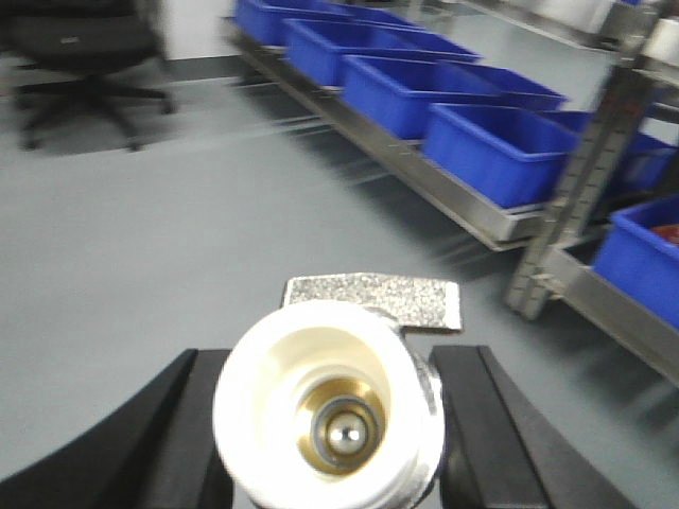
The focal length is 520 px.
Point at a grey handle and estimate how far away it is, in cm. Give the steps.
Location: (371, 300)
Endpoints: (284, 292), (461, 308)
Size in the image = √((461 - 284)² + (308 - 292)²) = 178 px
True size ≈ 4.3 cm
Distance = focal length × true size / size in the image = 520 × 4.3 / 178 = 12.6 cm
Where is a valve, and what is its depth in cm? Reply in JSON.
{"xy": [328, 409], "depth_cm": 10.7}
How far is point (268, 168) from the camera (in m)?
2.10
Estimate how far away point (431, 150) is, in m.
1.62
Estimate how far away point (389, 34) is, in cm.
229.0
